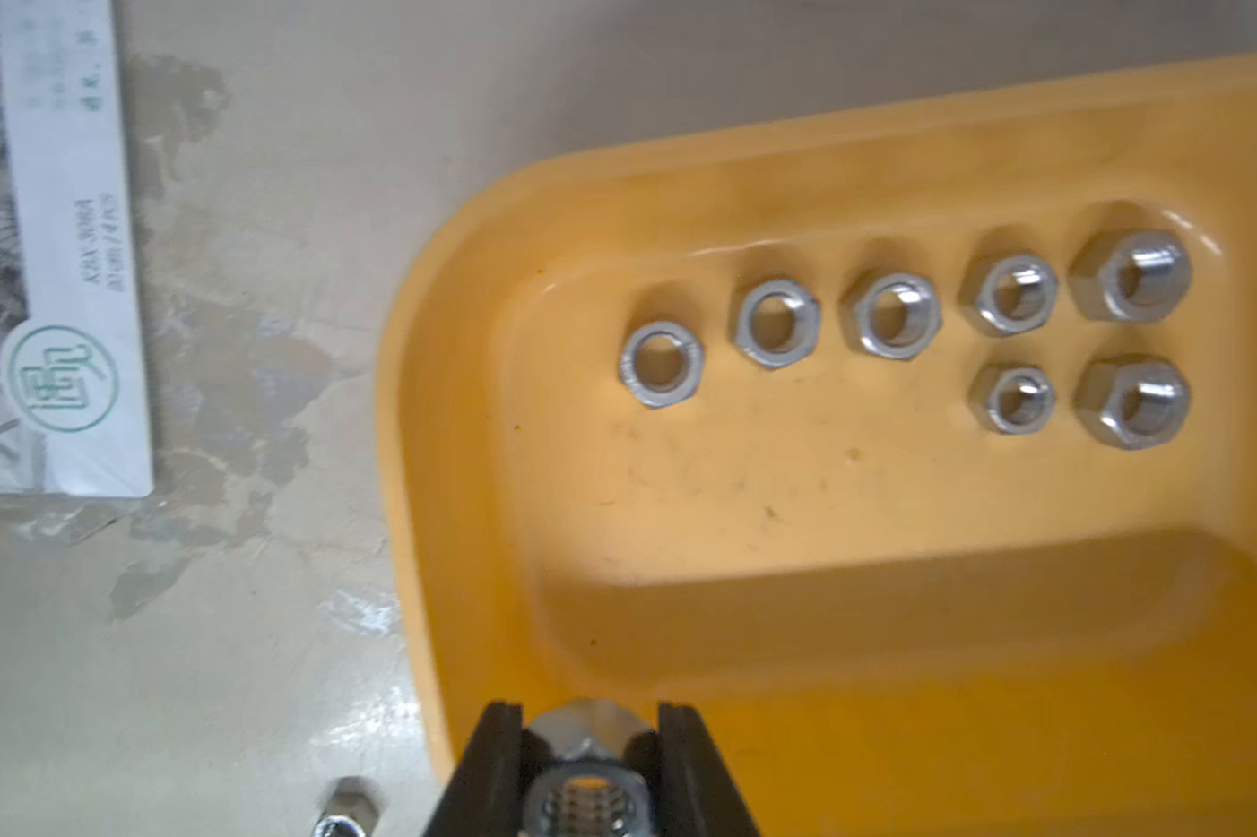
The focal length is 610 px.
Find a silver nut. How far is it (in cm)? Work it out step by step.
Location: (1135, 396)
Edges: (1133, 355), (1133, 449)
Span in pixels = 449 - 355 = 94 px
Actual span ~ 2.6 cm
Distance = focal length * actual span / span in pixels = 610 * 2.6 / 94 = 16.9 cm
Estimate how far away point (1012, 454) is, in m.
0.189
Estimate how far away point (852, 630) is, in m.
0.198
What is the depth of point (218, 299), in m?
0.195
